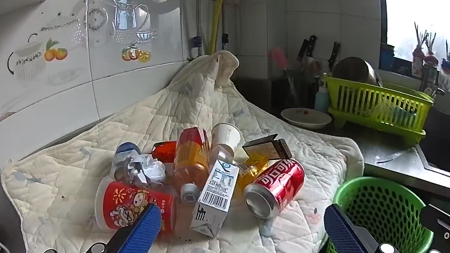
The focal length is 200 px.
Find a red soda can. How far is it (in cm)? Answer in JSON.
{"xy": [273, 190], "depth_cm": 28.1}
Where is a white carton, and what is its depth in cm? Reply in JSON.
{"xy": [212, 206], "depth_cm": 24.7}
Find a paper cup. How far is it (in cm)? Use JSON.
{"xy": [119, 203], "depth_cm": 24.0}
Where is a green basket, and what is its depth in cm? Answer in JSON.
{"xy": [378, 205], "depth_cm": 45.4}
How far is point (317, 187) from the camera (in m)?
0.378
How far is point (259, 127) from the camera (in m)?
0.625
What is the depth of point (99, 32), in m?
0.358
